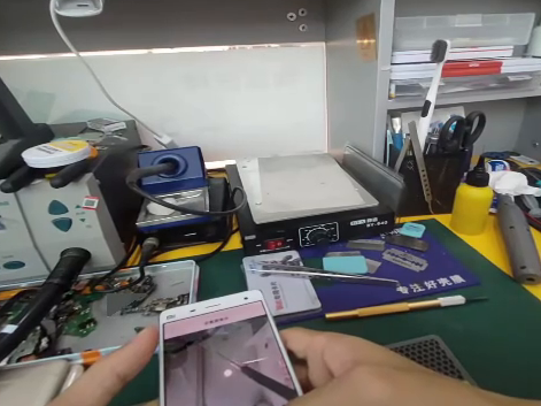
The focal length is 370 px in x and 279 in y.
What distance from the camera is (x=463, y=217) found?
391 mm

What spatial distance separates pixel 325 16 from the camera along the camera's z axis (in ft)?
1.483

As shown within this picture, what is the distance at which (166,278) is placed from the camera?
1.231 feet

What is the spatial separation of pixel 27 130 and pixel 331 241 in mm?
330

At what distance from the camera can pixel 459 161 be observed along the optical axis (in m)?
0.397

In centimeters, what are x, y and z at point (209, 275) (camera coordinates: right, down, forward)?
(-5.5, 8.7, 37.5)

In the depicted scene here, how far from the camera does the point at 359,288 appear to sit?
0.336 metres

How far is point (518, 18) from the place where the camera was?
0.350 meters

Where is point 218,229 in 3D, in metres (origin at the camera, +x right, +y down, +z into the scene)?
(-0.052, 0.034, 0.400)

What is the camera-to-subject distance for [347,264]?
1.191 ft

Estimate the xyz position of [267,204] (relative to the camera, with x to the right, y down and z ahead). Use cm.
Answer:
(-0.2, 0.1, 39.0)

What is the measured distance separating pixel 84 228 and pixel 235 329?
7.02 inches

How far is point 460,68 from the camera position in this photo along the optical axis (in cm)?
36.5

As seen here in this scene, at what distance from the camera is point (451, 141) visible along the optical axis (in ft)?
1.166
